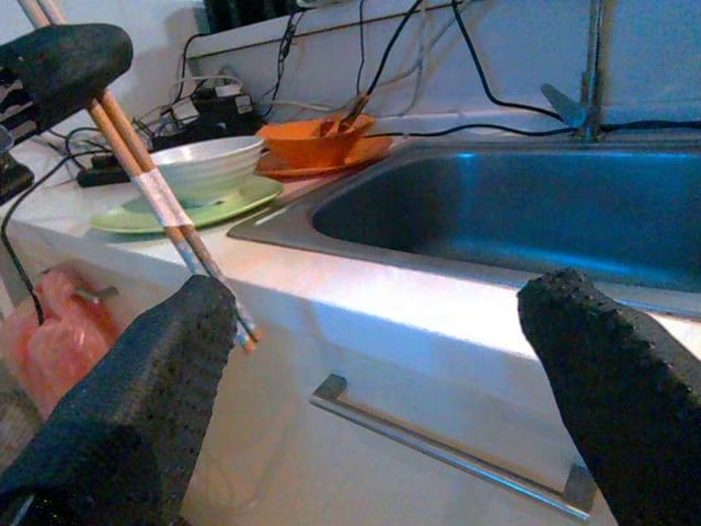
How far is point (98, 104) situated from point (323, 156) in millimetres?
446

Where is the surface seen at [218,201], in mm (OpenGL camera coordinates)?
(-165, 70, -553)

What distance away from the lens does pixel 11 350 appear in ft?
2.182

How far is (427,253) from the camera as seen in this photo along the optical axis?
68.8cm

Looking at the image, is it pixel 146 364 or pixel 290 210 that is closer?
pixel 146 364

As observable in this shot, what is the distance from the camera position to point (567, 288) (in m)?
0.090

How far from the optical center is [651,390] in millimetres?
64

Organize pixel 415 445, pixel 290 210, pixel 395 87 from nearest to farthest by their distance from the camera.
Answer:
pixel 415 445
pixel 290 210
pixel 395 87

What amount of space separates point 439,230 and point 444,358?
448 mm

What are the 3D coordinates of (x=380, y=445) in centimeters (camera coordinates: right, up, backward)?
(2.4, -15.0, -35.0)

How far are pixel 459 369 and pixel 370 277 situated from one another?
0.102 metres

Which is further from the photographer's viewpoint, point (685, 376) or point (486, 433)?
point (486, 433)

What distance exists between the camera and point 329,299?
1.012ft

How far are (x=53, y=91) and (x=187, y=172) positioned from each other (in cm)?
33.5

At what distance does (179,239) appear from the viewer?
0.234m

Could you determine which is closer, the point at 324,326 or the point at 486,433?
the point at 486,433

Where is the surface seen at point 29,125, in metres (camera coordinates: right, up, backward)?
(-0.130, 0.054, -0.179)

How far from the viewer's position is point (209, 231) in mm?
479

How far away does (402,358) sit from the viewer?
0.272m

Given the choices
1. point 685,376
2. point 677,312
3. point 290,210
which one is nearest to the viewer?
point 685,376

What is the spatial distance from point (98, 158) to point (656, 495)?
0.944 metres

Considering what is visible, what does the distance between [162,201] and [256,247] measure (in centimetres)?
19.6

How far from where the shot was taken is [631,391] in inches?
2.70
